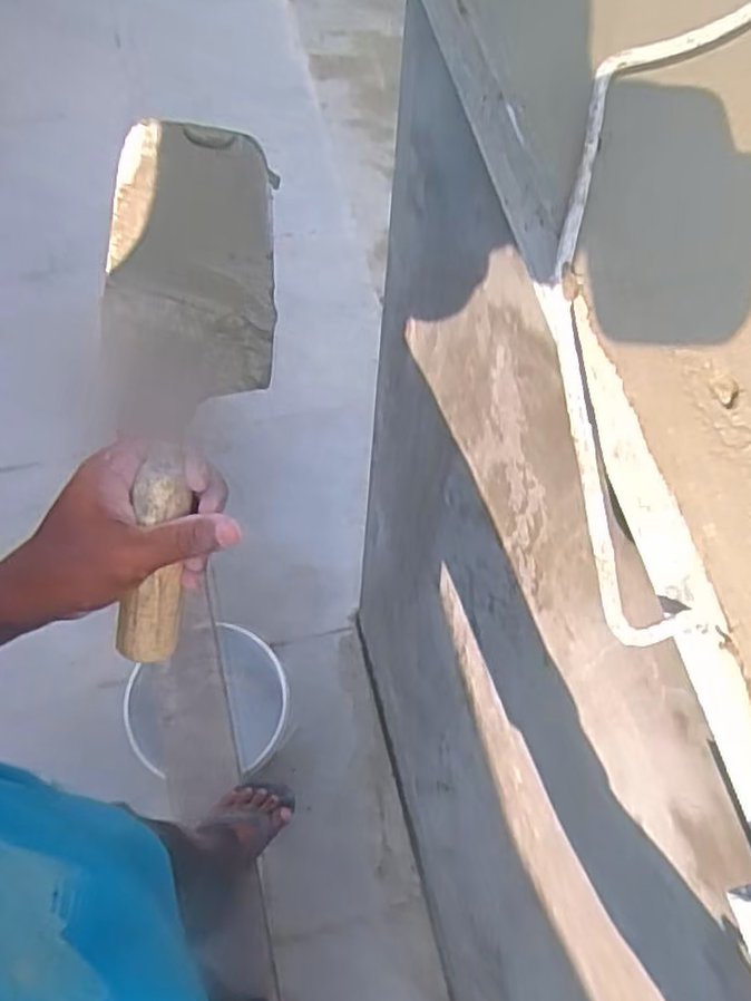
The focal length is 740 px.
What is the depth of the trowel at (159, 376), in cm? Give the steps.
Edges: (175, 122), (162, 662)
Physical span ≈ 28.9 cm
Apparent span = √((175 − 162)² + (662 − 122)²) = 540 px
Distance from the camera = focal length × physical span / apparent span = 740 × 28.9 / 540 = 39.6 cm
